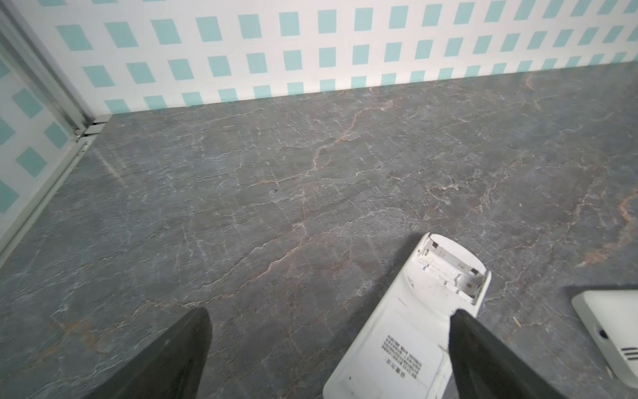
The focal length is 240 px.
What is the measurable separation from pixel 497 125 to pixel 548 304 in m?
0.242

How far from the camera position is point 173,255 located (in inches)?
8.81

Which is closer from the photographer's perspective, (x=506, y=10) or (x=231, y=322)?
(x=231, y=322)

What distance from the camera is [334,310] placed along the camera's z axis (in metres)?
0.191

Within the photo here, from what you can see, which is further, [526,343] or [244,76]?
[244,76]

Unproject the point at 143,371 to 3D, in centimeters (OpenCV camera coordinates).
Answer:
(-4.7, 4.3, 6.8)

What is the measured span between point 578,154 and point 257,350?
1.367 feet

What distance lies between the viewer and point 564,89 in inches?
15.60

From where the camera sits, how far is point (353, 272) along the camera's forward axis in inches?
8.23

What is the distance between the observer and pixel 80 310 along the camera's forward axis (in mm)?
197

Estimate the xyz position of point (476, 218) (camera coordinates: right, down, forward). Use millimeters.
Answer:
(157, 17, 236)

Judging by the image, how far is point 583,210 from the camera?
0.782 feet

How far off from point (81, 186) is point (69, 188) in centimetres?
1.1

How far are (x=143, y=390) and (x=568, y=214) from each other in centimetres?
34.5

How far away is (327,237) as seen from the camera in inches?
9.04

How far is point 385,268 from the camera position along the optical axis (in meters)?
0.210

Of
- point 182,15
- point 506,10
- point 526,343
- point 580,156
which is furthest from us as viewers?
point 506,10

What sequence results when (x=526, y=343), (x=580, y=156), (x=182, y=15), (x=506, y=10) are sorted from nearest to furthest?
(x=526, y=343), (x=580, y=156), (x=182, y=15), (x=506, y=10)

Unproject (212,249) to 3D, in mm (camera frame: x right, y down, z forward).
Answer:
(-97, 42, 226)

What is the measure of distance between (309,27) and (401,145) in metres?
0.235

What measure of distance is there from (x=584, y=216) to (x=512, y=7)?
37.9 cm

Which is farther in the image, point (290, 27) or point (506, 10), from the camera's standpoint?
point (506, 10)

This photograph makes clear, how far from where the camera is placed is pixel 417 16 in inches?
15.20
